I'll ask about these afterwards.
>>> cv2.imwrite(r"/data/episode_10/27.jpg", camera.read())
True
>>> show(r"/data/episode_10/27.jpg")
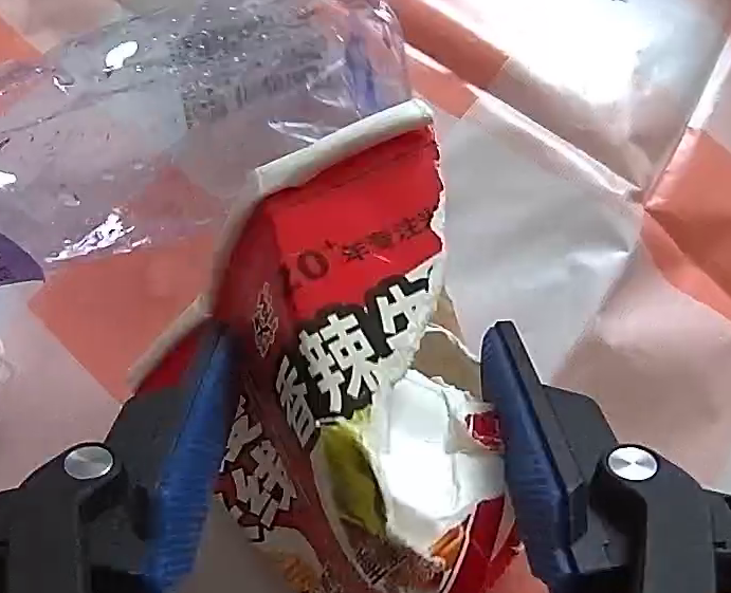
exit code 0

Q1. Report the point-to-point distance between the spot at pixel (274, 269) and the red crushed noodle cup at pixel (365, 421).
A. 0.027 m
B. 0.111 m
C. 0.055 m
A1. A. 0.027 m

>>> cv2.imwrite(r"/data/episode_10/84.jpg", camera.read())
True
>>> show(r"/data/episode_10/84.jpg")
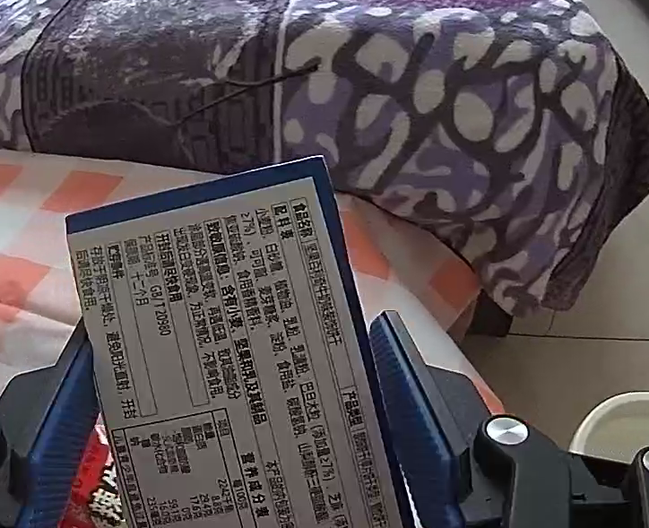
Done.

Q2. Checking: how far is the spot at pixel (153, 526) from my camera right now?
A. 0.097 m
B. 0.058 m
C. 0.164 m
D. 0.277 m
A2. A. 0.097 m

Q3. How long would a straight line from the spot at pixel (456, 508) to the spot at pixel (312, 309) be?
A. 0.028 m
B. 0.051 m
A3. B. 0.051 m

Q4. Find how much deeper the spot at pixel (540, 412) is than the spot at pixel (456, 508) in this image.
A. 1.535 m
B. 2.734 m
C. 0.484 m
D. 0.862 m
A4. C. 0.484 m

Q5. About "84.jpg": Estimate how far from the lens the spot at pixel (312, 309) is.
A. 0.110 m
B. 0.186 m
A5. A. 0.110 m

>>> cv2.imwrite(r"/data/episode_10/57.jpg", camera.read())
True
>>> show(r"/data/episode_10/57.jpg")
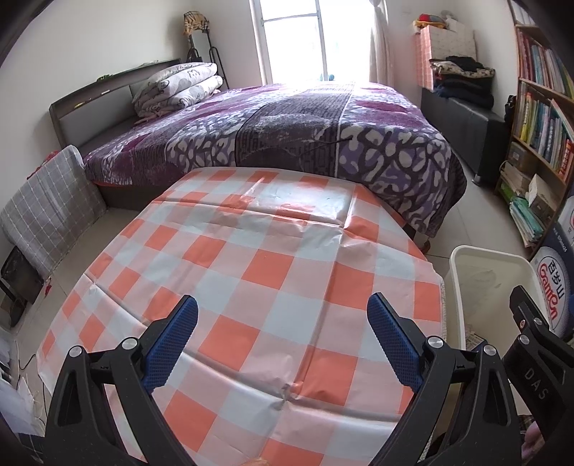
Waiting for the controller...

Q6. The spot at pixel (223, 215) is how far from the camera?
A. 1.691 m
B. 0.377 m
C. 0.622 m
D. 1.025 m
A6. B. 0.377 m

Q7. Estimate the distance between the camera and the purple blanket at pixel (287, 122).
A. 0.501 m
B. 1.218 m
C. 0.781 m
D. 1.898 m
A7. A. 0.501 m

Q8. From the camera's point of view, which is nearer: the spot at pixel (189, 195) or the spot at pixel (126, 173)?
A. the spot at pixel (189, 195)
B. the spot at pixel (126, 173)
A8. A. the spot at pixel (189, 195)

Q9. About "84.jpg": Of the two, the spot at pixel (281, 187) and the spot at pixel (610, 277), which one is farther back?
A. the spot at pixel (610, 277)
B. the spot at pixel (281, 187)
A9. A. the spot at pixel (610, 277)

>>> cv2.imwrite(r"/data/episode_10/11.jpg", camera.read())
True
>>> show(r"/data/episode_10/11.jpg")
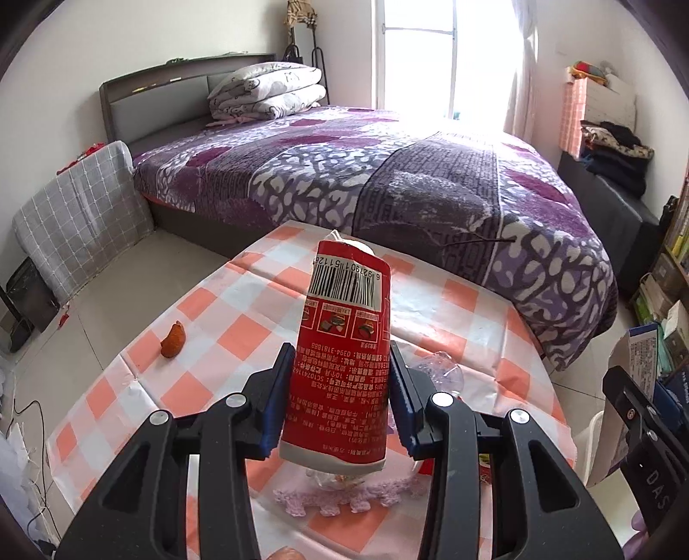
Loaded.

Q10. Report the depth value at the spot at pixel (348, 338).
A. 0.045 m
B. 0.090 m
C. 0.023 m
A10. B. 0.090 m

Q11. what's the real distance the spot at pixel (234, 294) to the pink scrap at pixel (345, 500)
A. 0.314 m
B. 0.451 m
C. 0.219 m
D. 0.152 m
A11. A. 0.314 m

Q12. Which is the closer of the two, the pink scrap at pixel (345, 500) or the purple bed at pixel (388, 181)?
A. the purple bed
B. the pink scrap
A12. B. the pink scrap

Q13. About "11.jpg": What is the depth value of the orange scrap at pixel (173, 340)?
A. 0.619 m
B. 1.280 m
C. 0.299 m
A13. C. 0.299 m

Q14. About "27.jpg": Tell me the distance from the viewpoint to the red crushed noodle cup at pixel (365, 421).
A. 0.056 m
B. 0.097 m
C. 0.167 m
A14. B. 0.097 m

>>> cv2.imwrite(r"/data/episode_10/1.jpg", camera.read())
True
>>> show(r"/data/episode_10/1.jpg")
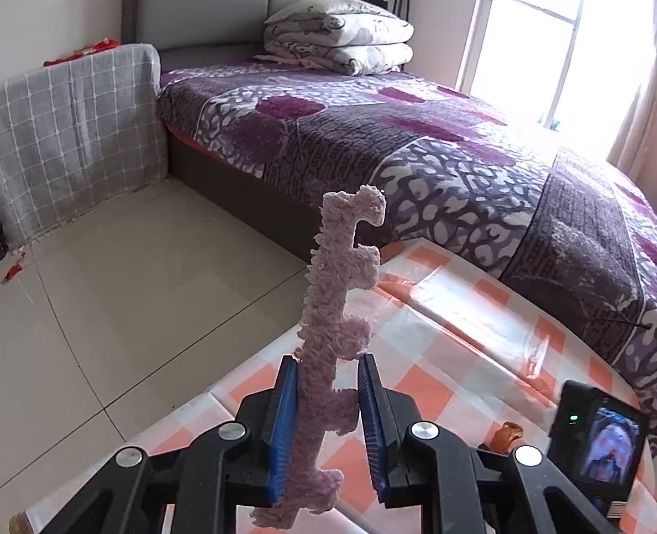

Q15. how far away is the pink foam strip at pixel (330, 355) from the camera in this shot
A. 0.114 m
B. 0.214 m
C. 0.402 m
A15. A. 0.114 m

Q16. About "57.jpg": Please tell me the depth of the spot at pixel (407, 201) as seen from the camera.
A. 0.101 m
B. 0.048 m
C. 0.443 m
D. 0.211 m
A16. C. 0.443 m

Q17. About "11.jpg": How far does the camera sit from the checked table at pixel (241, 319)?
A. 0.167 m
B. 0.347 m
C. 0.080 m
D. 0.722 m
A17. B. 0.347 m

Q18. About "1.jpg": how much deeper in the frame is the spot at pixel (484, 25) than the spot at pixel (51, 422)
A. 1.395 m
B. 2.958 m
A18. A. 1.395 m

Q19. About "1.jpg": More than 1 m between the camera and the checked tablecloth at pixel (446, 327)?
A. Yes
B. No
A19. B. No

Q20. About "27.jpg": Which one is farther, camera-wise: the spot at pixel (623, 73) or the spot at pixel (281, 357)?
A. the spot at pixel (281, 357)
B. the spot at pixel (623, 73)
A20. B. the spot at pixel (623, 73)

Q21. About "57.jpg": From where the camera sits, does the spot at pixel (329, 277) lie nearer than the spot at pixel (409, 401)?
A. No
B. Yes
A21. A. No

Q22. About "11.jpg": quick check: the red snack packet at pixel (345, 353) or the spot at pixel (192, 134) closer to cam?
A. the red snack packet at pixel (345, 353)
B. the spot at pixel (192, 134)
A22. A. the red snack packet at pixel (345, 353)

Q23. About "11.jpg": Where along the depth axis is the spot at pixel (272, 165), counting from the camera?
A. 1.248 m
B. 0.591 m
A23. B. 0.591 m

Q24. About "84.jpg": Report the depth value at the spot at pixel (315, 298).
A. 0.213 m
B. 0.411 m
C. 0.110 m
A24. C. 0.110 m

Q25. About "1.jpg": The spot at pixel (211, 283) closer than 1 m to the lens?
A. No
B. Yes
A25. B. Yes

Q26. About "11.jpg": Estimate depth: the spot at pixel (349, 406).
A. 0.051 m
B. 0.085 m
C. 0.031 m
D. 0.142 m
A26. B. 0.085 m

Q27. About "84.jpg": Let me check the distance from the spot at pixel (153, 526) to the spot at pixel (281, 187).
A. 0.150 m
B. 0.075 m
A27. B. 0.075 m

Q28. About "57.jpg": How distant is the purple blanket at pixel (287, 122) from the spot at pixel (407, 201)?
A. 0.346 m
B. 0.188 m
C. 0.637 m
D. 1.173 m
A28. A. 0.346 m

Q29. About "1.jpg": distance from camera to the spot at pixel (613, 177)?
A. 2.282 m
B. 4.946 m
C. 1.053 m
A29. C. 1.053 m

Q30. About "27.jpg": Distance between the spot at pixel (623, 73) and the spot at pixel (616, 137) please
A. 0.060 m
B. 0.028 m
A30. B. 0.028 m

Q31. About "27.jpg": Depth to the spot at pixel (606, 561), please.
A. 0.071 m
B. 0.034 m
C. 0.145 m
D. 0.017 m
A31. A. 0.071 m

